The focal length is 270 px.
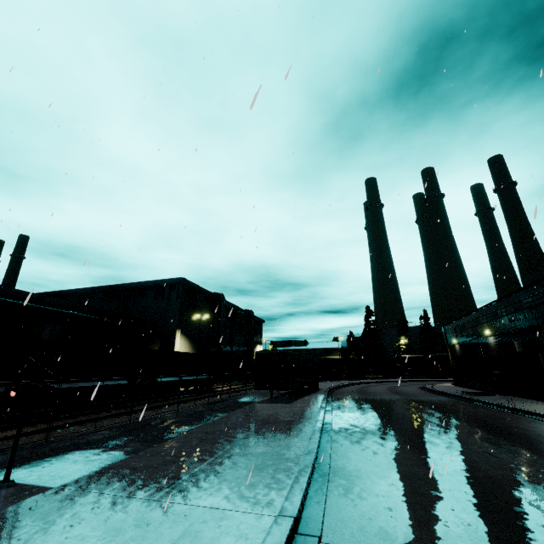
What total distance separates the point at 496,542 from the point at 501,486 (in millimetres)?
2795

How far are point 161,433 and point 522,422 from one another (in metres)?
17.6

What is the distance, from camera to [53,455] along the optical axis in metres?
8.95

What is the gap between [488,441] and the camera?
33.7 feet

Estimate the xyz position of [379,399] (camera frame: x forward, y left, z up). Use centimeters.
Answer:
(2448, -968, -1144)

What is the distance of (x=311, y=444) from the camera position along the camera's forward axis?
353 inches

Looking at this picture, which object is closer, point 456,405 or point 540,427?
point 540,427

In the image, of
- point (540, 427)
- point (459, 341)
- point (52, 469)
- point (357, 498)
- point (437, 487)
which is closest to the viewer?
point (357, 498)

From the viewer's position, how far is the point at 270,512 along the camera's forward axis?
4.84m

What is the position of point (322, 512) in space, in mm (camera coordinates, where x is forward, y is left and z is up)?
(5184, -964, -4592)

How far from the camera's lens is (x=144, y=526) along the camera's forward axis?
4453 mm

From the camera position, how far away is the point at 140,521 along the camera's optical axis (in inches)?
181

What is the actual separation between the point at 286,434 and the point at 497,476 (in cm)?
637

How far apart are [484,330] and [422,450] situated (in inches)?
955

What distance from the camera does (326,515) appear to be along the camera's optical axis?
17.2ft

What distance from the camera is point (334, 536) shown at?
4570 mm

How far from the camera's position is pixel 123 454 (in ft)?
31.3

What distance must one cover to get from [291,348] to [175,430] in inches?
2594

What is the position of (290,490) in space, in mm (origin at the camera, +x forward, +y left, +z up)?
(5613, -377, -4517)

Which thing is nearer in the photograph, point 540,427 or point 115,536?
point 115,536

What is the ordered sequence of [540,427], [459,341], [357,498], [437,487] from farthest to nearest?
[459,341], [540,427], [437,487], [357,498]

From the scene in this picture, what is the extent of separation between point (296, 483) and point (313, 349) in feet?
236

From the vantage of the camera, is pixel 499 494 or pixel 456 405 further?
pixel 456 405
